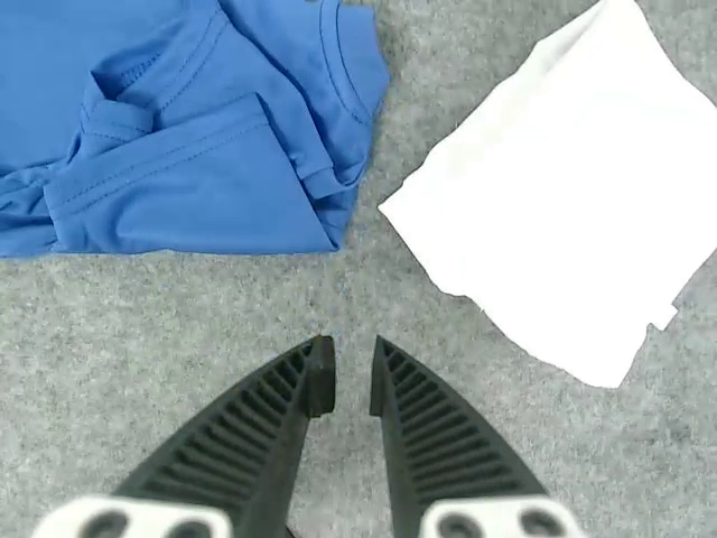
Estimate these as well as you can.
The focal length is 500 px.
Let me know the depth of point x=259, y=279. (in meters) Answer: Approximately 0.270 m.
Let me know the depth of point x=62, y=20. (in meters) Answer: Approximately 0.247 m.
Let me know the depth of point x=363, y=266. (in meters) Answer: Approximately 0.275 m.
